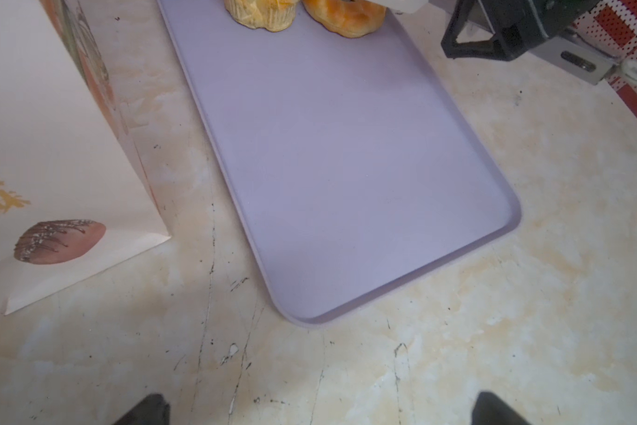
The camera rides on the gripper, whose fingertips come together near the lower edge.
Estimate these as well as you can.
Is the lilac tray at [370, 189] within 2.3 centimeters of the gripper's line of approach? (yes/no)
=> No.
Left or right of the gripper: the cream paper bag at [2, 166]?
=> Left.
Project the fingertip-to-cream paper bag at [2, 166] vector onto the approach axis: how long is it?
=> Around 6.5 centimeters.
